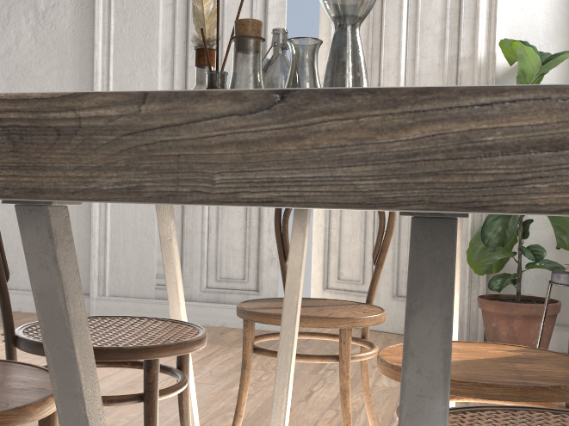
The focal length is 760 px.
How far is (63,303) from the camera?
0.75 metres

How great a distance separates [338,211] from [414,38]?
3.67 ft

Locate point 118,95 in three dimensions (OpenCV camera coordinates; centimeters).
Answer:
(-4, -3, 20)

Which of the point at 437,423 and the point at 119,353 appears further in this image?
the point at 119,353

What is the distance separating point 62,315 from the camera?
0.76m

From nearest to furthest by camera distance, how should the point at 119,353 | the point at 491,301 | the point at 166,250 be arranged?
the point at 119,353 < the point at 166,250 < the point at 491,301

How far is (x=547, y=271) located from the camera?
164 inches

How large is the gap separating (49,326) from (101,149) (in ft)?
2.01

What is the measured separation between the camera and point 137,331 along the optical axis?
176 centimetres

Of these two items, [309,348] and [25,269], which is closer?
[309,348]

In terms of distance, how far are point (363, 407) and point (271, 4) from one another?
8.56ft

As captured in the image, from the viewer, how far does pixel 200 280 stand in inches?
183

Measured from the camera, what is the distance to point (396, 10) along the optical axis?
15.0 ft

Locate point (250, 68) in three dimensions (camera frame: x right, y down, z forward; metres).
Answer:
(-0.04, -0.19, 1.00)

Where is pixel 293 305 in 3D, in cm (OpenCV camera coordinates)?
(2, 22, 183)

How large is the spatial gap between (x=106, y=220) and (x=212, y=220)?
2.26 ft

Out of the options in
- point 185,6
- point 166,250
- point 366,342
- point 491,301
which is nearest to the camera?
point 166,250

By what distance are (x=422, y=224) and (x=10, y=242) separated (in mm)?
4699

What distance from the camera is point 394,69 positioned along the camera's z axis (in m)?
4.56

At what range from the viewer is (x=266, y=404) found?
9.31 feet

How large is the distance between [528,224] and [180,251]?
204 cm

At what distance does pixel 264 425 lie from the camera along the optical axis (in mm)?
2558

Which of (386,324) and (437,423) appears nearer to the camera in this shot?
(437,423)
